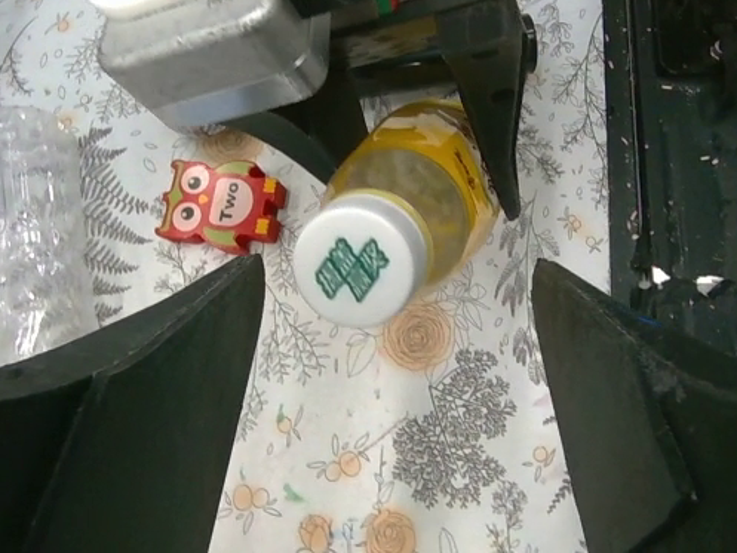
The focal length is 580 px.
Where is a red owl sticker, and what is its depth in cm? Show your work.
Position in the image: (226, 205)
Opposite edges: (168, 192), (276, 215)
Size in the image = √((276 - 168)² + (215 - 192)²) = 110 px
Real size ≈ 6.6 cm
Distance from the camera = focal length · real size / size in the image = 580 · 6.6 / 110 = 34.8 cm
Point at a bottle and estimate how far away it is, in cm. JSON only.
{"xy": [410, 205], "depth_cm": 14.2}
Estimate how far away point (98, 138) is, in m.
0.384
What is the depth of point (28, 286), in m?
0.307
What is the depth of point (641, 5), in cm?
37.6
